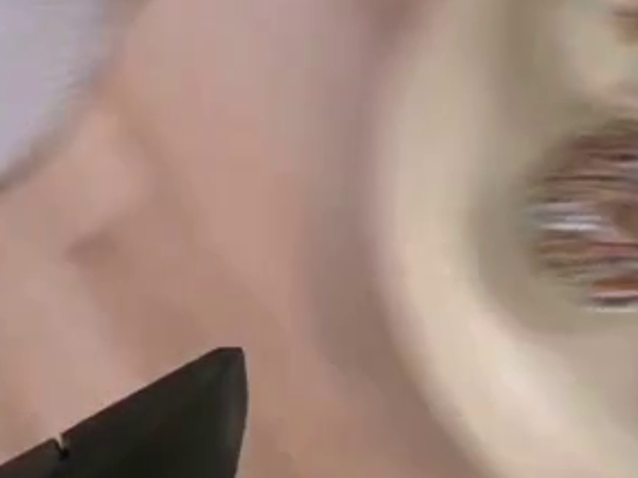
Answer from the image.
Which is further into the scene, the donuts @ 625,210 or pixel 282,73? Pixel 282,73 is deeper.
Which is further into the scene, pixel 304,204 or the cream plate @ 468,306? Pixel 304,204 is deeper.
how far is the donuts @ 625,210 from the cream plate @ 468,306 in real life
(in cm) That's roughly 5.1 cm.
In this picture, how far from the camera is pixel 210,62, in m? It's roughly 0.236 m from the lens.
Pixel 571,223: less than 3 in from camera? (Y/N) N
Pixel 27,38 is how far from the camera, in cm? Around 25.4 cm.
